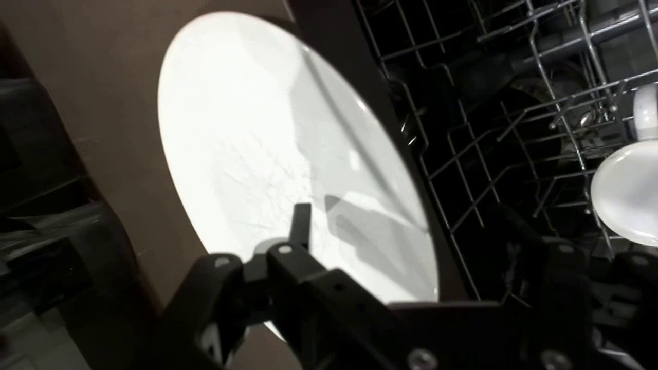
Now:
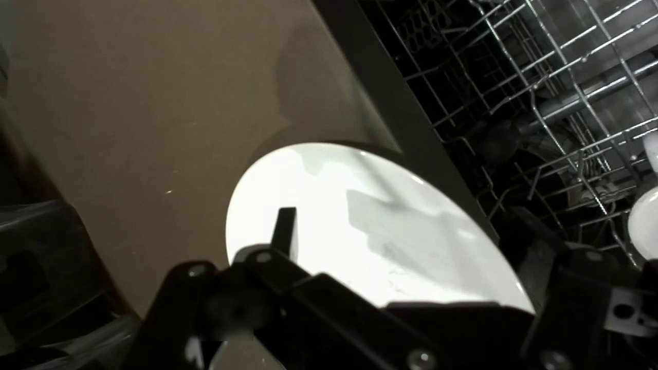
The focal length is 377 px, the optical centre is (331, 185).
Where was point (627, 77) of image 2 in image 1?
[640, 17]
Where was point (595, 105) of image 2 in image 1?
[602, 45]
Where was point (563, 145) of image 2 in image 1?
[554, 88]
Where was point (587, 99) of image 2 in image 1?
[590, 38]
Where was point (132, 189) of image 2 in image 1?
[87, 75]
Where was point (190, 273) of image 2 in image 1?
on the gripper
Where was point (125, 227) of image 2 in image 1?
[88, 115]
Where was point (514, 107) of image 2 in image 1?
[514, 38]
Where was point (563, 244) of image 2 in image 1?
on the gripper
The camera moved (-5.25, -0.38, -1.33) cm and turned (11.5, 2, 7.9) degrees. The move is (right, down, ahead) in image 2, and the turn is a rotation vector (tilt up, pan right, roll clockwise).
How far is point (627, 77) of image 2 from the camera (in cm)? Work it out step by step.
In image 1: (640, 17)
Lens distortion: small
Corrected for the turn = (640, 17) rotated by (-11.5, -2, -7.9) degrees = (579, 69)
Shift in x = 579 - 627 = -48 px
Pixels from centre = 579 - 331 = 248 px
Depth = (focal length · move right - pixels from centre · move ahead) / shift = (377 · (-5.25) - 248 · (-1.33)) / (-48) = (-1979.25 - (-329.84)) / (-48) = -1649.41 / (-48) = 34.4 cm
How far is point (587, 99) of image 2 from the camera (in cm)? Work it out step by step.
In image 1: (590, 38)
Lens distortion: small
Corrected for the turn = (590, 38) rotated by (-11.5, -2, -7.9) degrees = (540, 92)
Shift in x = 540 - 587 = -47 px
Pixels from centre = 540 - 331 = 209 px
Depth = (focal length · move right - pixels from centre · move ahead) / shift = (377 · (-5.25) - 209 · (-1.33)) / (-47) = (-1979.25 - (-277.97)) / (-47) = -1701.28 / (-47) = 36.2 cm
